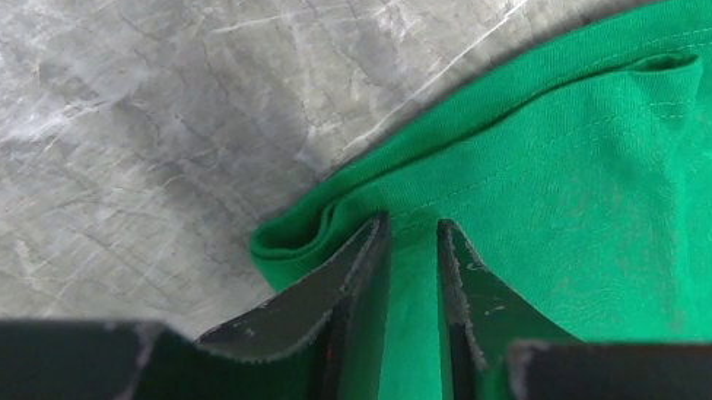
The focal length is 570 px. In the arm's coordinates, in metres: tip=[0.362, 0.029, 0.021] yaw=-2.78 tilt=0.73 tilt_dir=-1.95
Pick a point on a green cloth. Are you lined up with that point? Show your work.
Green cloth: pixel (679, 172)
Going straight down, the gripper lands at: (406, 225)
Error right in the picture ≈ 0.103 m
Error up in the picture ≈ -0.004 m
Picture right, in the arm's axes = (cos(yaw), sin(yaw)) = (cos(-2.78), sin(-2.78)) = (-0.935, -0.354)
Picture up, in the arm's axes = (-sin(yaw), cos(yaw)) = (0.354, -0.935)
Move = error right × picture right + error up × picture up = 0.103 × (-0.935, -0.354) + (-0.004) × (0.354, -0.935) = (-0.098, -0.033) m
Target = tip + move = (0.362, 0.029) + (-0.098, -0.033) = (0.264, -0.004) m
Distance to move = √((-0.098)² + (-0.033)²) = 0.103 m
Lined up (within 0.02 m)? 0.103 ≥ 0.02, so no
